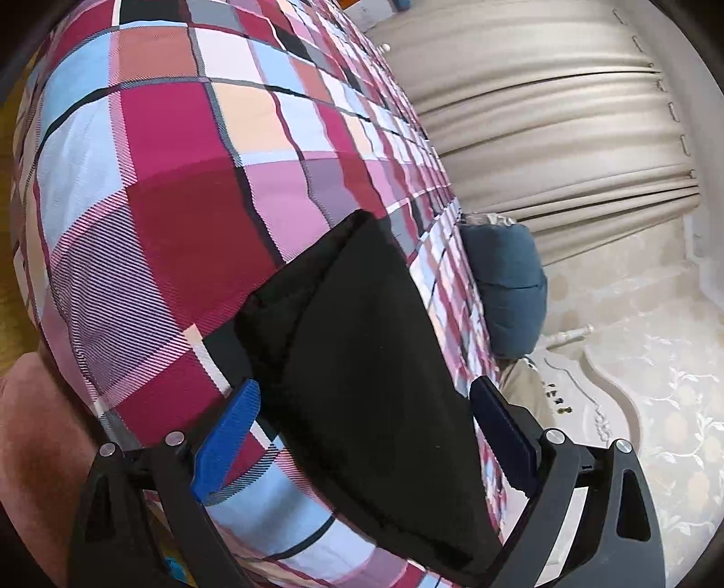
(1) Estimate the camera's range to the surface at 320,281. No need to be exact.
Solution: 15cm
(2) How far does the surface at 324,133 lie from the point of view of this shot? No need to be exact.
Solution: 21cm
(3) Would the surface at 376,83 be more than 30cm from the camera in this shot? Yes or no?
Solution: Yes
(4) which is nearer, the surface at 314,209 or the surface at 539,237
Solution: The surface at 314,209
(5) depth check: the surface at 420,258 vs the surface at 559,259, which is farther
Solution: The surface at 559,259
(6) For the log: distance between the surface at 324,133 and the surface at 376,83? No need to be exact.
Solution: 49cm
